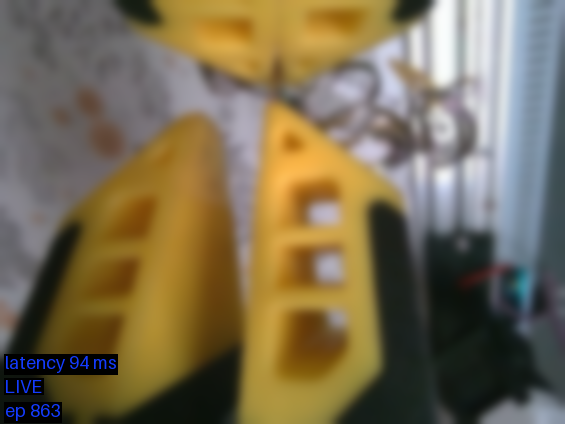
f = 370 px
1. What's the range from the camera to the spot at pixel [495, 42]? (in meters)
0.323 m.
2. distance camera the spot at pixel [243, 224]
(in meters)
0.423 m.
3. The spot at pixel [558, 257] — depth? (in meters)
0.406 m.
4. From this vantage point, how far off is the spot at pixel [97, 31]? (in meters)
0.347 m.
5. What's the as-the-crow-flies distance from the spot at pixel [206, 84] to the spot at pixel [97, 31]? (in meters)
0.114 m.
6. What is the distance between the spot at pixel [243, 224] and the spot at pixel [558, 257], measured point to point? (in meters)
0.354 m.
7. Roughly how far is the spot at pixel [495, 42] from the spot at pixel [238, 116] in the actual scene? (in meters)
0.245 m.
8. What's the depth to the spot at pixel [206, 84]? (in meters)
0.359 m.
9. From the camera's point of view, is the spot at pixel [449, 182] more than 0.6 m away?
No.
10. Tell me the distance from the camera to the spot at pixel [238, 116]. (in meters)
0.370 m.
